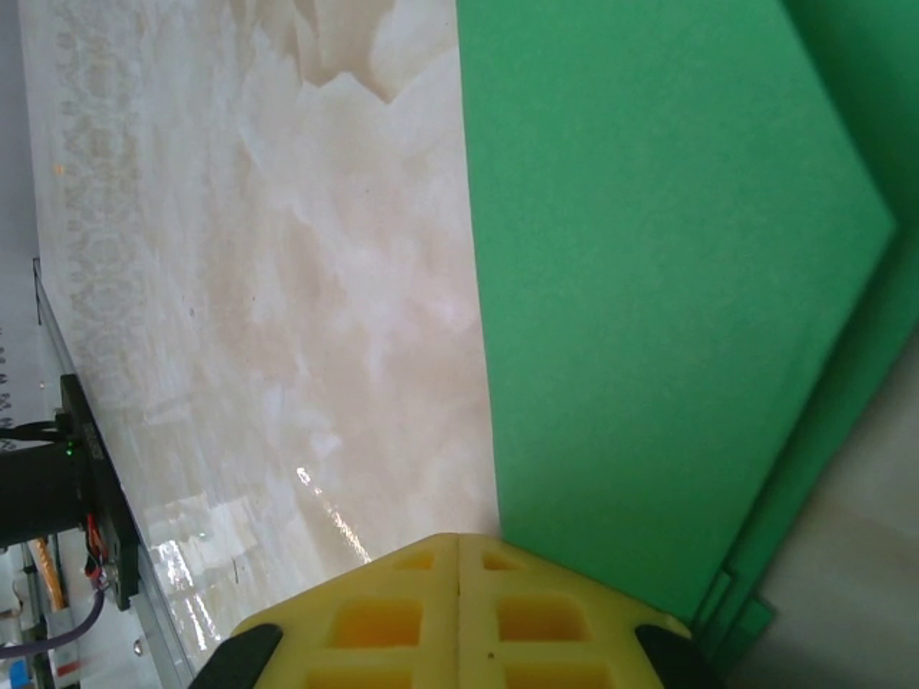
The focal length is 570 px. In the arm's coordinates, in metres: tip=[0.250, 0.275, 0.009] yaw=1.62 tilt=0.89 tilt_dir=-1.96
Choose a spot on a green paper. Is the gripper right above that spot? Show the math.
Green paper: pixel (681, 226)
Where the gripper would land: (478, 557)
Offset right in the picture ≈ 0.035 m
Offset up in the picture ≈ 0.052 m
Picture right, in the arm's axes = (cos(yaw), sin(yaw)) = (cos(1.62), sin(1.62)) = (-0.049, 0.999)
Picture up, in the arm's axes = (-sin(yaw), cos(yaw)) = (-0.999, -0.049)
Move = offset right × picture right + offset up × picture up = 0.035 × (-0.049, 0.999) + 0.052 × (-0.999, -0.049) = (-0.054, 0.032) m
Goal = tip + move = (0.250, 0.275) + (-0.054, 0.032) = (0.196, 0.307) m
Length of the move = √((-0.054)² + 0.032²) = 0.063 m
Lined up (within 0.02 m)? 0.063 ≥ 0.02, so no
